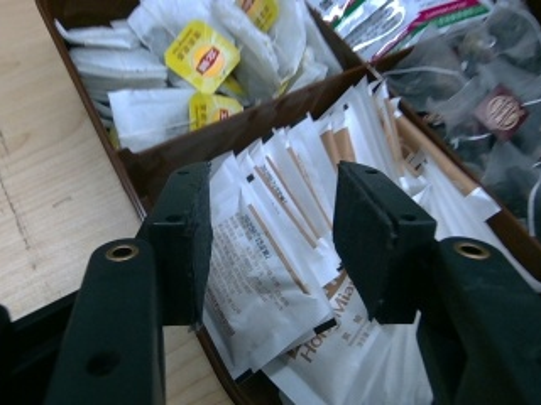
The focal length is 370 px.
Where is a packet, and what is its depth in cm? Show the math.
Location: (149, 112)
Edges: (115, 122), (187, 119)
Apparent span = sqrt((187 - 115)**2 + (122 - 119)**2) = 72 px
Physical span ~ 3.1 cm
Distance = focal length * physical span / apparent span = 370 * 3.1 / 72 = 15.9 cm
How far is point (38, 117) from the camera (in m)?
0.210
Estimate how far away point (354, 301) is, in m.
0.138
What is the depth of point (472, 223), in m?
0.139
